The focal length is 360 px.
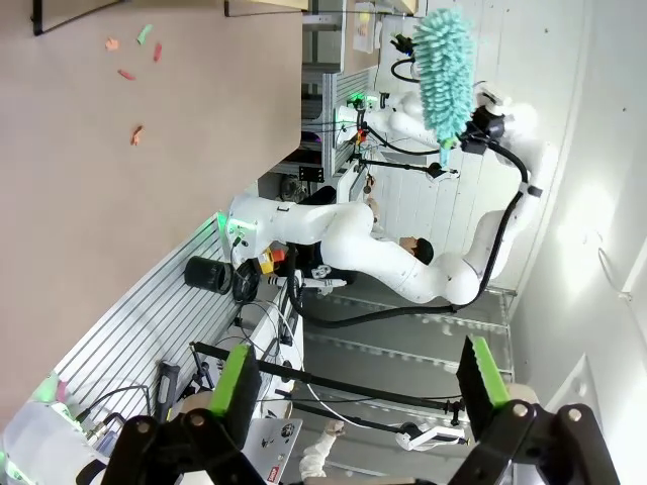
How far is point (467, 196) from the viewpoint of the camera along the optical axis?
134.02 inches

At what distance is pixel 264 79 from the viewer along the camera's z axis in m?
0.796

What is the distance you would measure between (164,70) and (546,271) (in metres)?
3.469

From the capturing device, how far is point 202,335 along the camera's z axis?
0.973 meters

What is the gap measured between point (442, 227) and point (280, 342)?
8.868 ft

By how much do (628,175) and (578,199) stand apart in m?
0.760

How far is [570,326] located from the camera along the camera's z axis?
236.7cm

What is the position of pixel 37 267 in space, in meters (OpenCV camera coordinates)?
(-0.336, 0.011, 0.324)

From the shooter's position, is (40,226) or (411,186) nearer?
(40,226)

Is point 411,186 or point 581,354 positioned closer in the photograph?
point 581,354

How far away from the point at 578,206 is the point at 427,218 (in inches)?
61.28

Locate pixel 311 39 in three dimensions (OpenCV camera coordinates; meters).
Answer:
(-0.118, -1.405, 2.062)

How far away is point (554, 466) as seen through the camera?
86mm

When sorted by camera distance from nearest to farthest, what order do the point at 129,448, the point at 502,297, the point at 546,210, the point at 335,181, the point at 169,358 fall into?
the point at 129,448, the point at 169,358, the point at 335,181, the point at 546,210, the point at 502,297

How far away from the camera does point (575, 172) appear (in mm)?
2663

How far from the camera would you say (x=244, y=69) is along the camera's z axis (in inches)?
27.57

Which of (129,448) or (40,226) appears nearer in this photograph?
(129,448)

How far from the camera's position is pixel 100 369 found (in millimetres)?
591

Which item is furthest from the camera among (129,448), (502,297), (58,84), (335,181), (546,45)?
(502,297)

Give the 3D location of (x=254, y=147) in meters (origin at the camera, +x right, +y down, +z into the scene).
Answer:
(-0.180, -0.263, 0.823)

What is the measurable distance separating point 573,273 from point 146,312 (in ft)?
9.645

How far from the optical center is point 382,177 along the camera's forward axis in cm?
360.8

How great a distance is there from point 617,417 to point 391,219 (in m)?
2.860
